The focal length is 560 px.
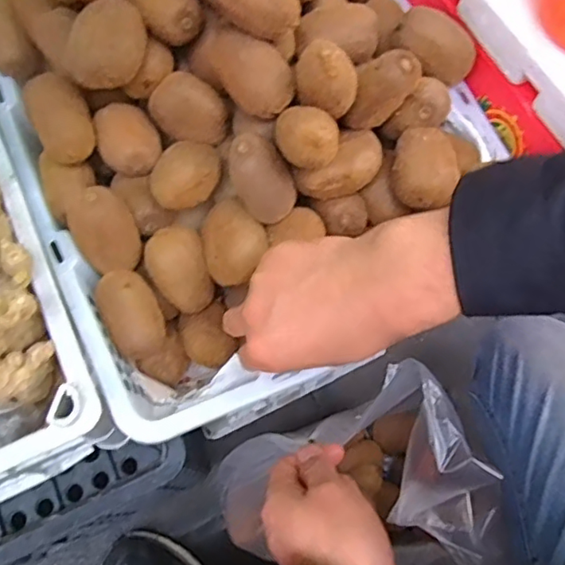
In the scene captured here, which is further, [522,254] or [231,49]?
[231,49]

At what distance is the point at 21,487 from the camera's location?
462 mm

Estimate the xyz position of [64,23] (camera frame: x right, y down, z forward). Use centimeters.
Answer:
(-15.9, -18.9, 40.6)

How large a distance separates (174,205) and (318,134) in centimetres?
12.0

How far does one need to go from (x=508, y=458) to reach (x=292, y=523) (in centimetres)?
31.1

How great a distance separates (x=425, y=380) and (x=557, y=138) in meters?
0.246

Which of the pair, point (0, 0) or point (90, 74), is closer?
point (90, 74)

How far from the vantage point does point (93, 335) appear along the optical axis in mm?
391

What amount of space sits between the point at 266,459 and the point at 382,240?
1.362 feet

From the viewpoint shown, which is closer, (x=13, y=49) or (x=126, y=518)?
(x=13, y=49)

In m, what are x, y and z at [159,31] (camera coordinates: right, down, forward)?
(-0.090, -0.183, 0.406)

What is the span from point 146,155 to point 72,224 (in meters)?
0.074

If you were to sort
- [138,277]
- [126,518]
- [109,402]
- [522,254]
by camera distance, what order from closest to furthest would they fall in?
1. [522,254]
2. [109,402]
3. [138,277]
4. [126,518]

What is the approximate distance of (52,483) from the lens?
1.570 feet

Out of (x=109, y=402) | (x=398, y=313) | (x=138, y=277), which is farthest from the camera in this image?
(x=138, y=277)

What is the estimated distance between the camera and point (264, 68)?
1.285 feet

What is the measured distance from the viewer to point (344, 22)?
41.9 centimetres

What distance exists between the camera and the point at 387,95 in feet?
1.289

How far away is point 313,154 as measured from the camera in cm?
37.4

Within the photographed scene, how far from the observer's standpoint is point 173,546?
2.216ft

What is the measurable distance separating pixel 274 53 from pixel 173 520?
560 millimetres

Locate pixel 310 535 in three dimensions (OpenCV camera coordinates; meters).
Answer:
(0.016, 0.142, 0.315)

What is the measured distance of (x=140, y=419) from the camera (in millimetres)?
370
